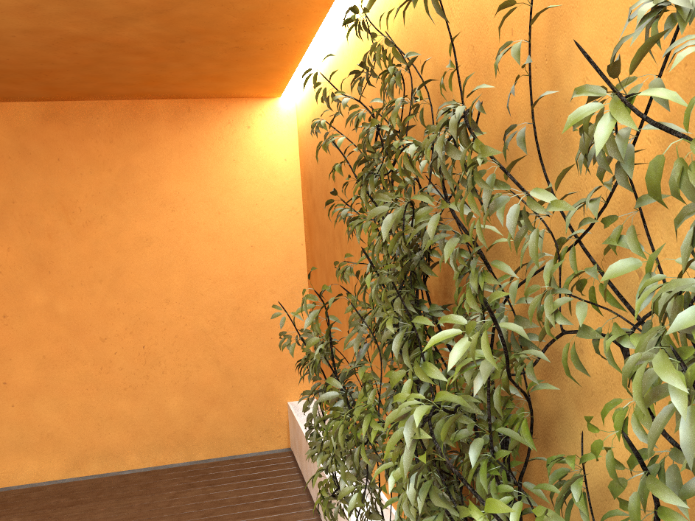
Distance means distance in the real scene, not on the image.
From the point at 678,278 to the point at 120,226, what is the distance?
4.97 metres

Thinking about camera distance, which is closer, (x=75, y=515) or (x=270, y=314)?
(x=75, y=515)

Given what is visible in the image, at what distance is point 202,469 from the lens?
5.23 meters

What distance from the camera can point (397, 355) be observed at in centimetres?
146

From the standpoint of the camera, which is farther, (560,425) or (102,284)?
(102,284)

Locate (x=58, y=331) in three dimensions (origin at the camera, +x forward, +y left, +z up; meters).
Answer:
(5.22, 2.30, -0.56)

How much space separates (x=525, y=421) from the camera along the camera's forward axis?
1433 millimetres

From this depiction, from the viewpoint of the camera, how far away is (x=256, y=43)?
394 centimetres

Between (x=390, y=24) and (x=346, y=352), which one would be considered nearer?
(x=390, y=24)

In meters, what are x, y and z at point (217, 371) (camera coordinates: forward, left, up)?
(5.50, 1.10, -0.94)

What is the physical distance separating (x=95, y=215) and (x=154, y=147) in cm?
72

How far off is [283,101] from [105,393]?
9.26 ft

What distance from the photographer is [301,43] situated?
4001mm

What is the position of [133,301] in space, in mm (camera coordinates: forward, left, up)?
(5329, 1743, -330)

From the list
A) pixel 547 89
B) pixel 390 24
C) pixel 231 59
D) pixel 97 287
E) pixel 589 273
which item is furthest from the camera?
pixel 97 287

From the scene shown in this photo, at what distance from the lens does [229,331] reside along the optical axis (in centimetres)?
551

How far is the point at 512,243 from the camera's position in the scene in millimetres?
1861

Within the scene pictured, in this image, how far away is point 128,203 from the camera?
530 centimetres

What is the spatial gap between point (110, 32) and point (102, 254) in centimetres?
219

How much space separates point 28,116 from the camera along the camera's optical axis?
202 inches

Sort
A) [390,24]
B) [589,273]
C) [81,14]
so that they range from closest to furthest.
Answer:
[589,273] < [390,24] < [81,14]

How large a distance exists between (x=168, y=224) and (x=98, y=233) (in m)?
0.55

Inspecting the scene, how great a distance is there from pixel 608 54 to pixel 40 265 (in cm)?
485
